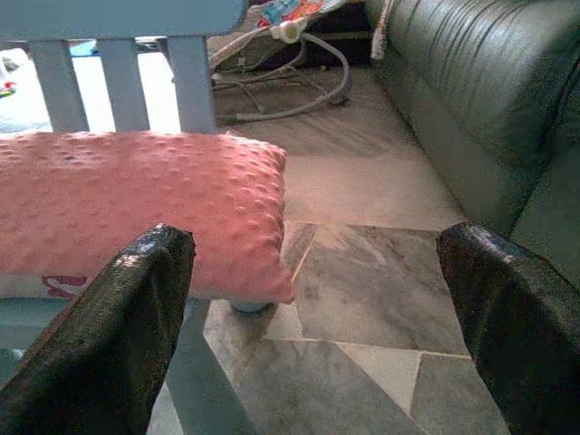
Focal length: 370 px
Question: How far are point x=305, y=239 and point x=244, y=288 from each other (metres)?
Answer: The actual distance between point x=305, y=239 and point x=244, y=288 is close to 0.527 m.

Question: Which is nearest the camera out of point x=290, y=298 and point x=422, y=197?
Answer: In this photo, of point x=290, y=298 and point x=422, y=197, the one closer to the camera is point x=290, y=298.

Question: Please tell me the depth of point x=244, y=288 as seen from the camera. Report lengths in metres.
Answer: Point x=244, y=288 has a depth from the camera of 0.271 m.

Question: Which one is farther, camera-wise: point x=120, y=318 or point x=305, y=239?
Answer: Given point x=120, y=318 and point x=305, y=239, the farther one from the lens is point x=305, y=239.

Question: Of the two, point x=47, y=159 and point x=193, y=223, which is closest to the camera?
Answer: Point x=47, y=159 and point x=193, y=223 differ in depth, and the closer of them is point x=193, y=223.

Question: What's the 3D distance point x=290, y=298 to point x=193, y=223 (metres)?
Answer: In the real scene, point x=290, y=298 and point x=193, y=223 are separated by 0.095 m, point to point.

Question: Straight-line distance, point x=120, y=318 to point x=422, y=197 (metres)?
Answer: Point x=120, y=318 and point x=422, y=197 are 0.875 m apart.

